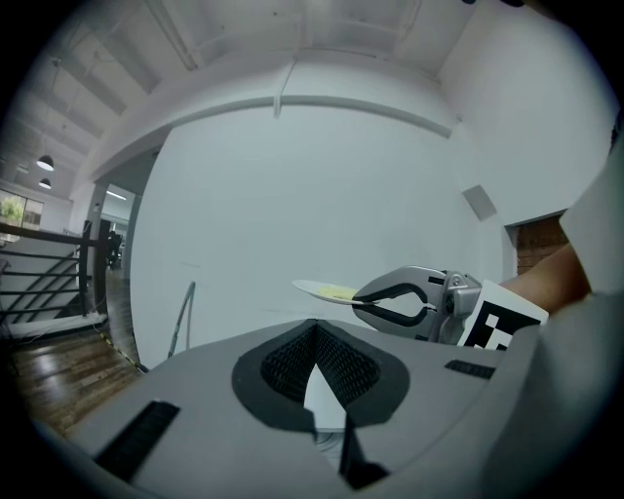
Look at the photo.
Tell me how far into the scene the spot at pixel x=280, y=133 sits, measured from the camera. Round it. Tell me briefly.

The spot at pixel x=280, y=133 is at a depth of 69 cm.

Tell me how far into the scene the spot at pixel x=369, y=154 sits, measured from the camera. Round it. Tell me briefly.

The spot at pixel x=369, y=154 is at a depth of 66 cm.

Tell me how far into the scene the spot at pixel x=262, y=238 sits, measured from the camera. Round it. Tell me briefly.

The spot at pixel x=262, y=238 is at a depth of 63 cm.

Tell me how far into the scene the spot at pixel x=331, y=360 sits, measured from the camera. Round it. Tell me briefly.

The spot at pixel x=331, y=360 is at a depth of 8 cm.

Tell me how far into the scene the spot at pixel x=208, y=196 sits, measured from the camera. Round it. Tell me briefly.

The spot at pixel x=208, y=196 is at a depth of 66 cm.

